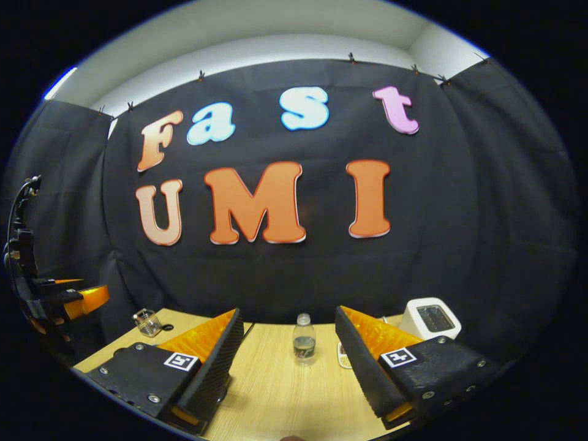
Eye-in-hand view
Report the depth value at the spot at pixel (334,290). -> 610 millimeters
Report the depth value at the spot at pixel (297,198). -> 574 millimeters
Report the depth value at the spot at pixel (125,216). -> 650 millimeters
